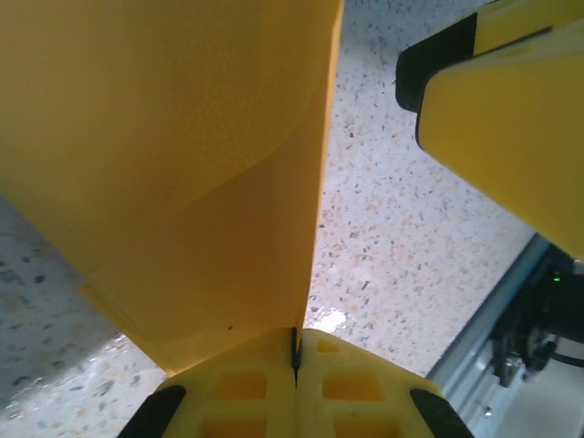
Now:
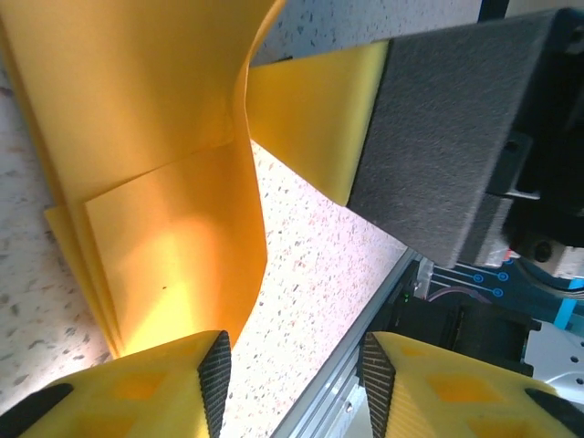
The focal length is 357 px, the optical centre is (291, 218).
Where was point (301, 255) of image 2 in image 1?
[364, 248]
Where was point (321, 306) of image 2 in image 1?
[413, 300]
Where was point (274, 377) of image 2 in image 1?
hidden
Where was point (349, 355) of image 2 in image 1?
[477, 351]
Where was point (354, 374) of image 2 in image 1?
[489, 373]
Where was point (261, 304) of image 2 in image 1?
[314, 309]
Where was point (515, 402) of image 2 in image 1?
on the gripper
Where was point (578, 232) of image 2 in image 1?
moved
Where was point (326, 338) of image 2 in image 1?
[430, 336]
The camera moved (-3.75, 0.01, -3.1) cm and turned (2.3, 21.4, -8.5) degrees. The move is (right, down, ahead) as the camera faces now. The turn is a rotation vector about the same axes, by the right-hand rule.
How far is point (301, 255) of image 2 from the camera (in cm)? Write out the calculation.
Match in image 1: (364, 248)
Lens distortion: small
Without the rotation = (364, 248) rotated by (-2.3, -21.4, 8.5) degrees = (223, 263)
Disparity in x = 223 − 301 = -78 px
Pixels from centre = 223 − 291 = -68 px
Depth = (focal length × move right − pixels from centre × move ahead) ÷ disparity = (357 × (-3.75) − (-68) × (-3.1)) ÷ (-78) = (-1338.75 − 210.8) ÷ (-78) = -1549.55 ÷ (-78) = 19.9 cm
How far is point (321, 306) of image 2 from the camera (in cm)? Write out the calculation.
Match in image 1: (413, 300)
Lens distortion: small
Without the rotation = (413, 300) rotated by (-2.3, -21.4, 8.5) degrees = (262, 318)
Disparity in x = 262 − 321 = -59 px
Pixels from centre = 262 − 291 = -29 px
Depth = (focal length × move right − pixels from centre × move ahead) ÷ disparity = (357 × (-3.75) − (-29) × (-3.1)) ÷ (-59) = (-1338.75 − 89.9) ÷ (-59) = -1428.65 ÷ (-59) = 24.2 cm
